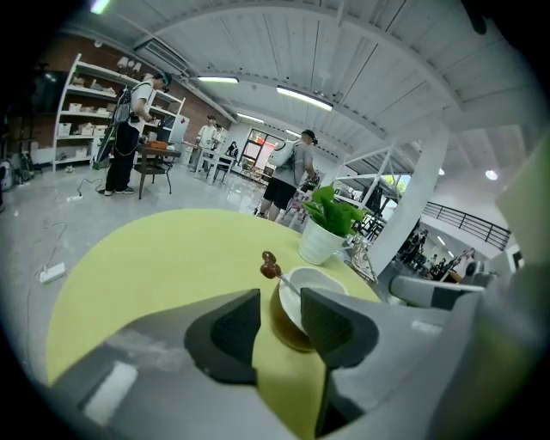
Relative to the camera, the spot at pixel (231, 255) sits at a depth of 25 centimetres.
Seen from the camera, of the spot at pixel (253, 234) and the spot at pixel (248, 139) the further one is the spot at pixel (248, 139).
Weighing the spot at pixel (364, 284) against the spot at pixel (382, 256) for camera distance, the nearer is the spot at pixel (364, 284).
